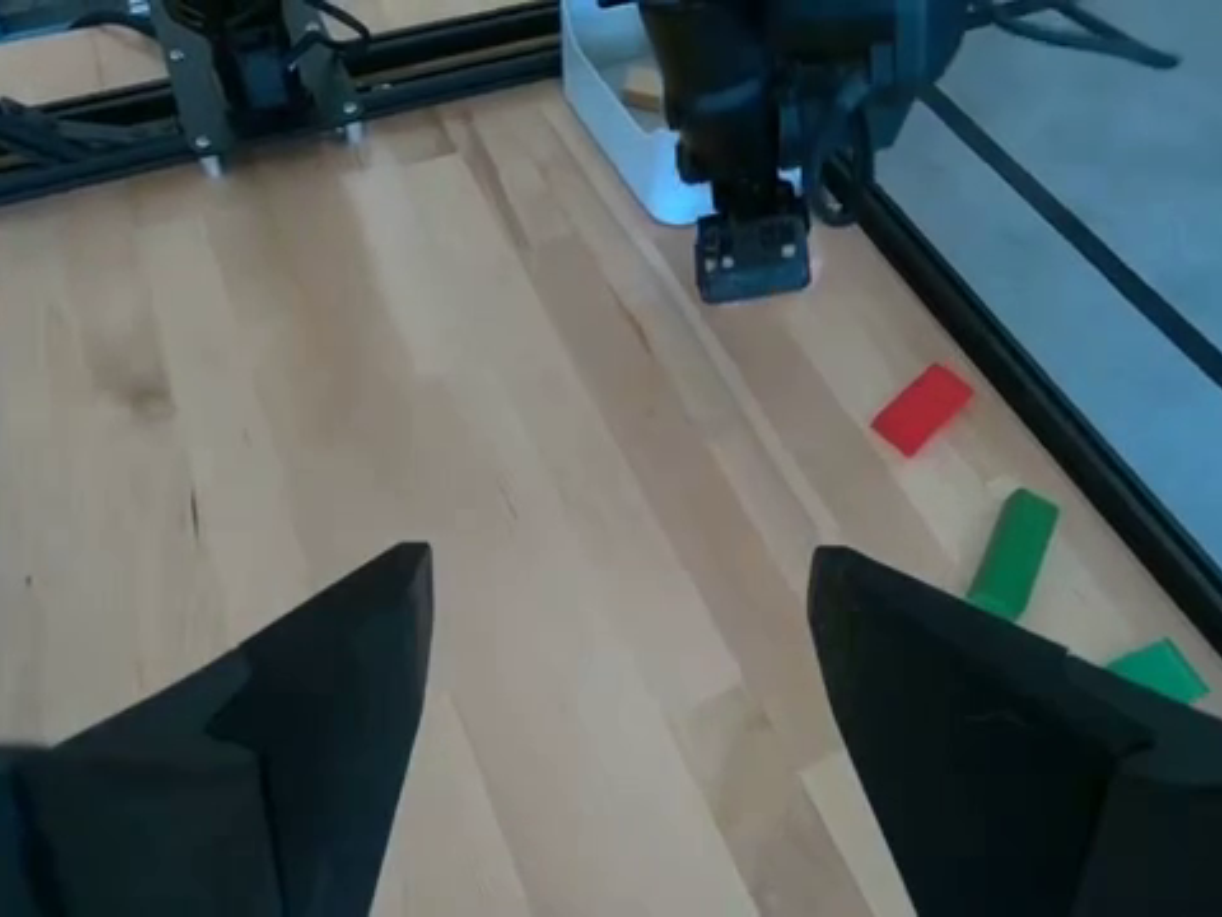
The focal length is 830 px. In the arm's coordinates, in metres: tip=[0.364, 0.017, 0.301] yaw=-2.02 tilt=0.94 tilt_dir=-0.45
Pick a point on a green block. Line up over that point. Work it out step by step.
Green block: pixel (1151, 666)
Spot straight below the gripper: (549, 882)
Error right in the picture ≈ 0.310 m
Error up in the picture ≈ 0.098 m
Picture right, in the arm's axes = (cos(yaw), sin(yaw)) = (cos(-2.02), sin(-2.02)) = (-0.434, -0.901)
Picture up, in the arm's axes = (-sin(yaw), cos(yaw)) = (0.901, -0.434)
Move = error right × picture right + error up × picture up = 0.310 × (-0.434, -0.901) + 0.098 × (0.901, -0.434) = (-0.046, -0.322) m
Target = tip + move = (0.364, 0.017) + (-0.046, -0.322) = (0.318, -0.305) m
Distance to move = √((-0.046)² + (-0.322)²) = 0.325 m
Already lined up (within 0.02 m)? 0.325 ≥ 0.02, so no
